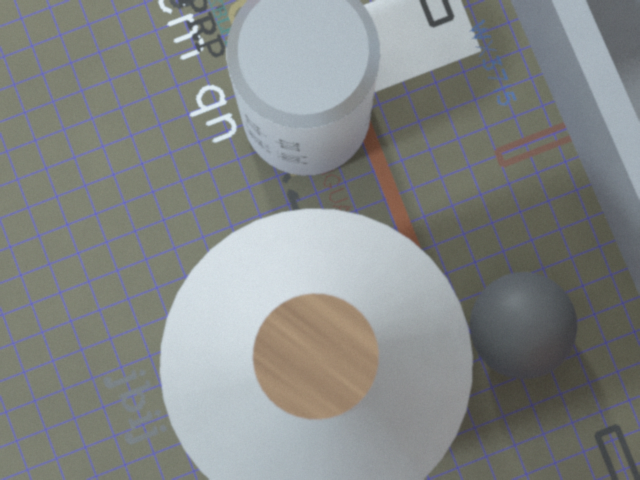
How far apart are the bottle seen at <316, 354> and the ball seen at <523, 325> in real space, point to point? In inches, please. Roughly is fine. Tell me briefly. Close to 11 inches.
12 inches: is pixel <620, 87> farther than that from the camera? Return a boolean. True
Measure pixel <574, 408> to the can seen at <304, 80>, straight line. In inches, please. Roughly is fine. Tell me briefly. Around 8 inches, point to point.
